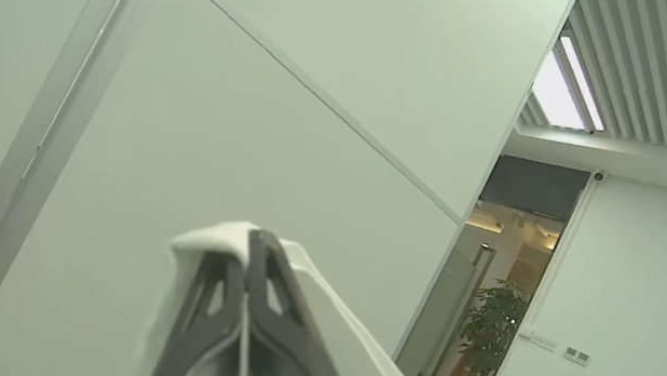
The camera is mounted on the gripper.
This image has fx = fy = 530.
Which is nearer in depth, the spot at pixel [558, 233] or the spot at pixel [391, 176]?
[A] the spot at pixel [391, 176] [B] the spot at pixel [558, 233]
A
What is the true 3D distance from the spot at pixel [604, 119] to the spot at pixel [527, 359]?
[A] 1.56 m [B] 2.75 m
A
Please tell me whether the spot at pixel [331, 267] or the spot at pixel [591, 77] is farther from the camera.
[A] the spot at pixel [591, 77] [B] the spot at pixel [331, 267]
A
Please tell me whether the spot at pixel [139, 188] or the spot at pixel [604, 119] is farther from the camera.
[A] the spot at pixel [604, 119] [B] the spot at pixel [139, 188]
A
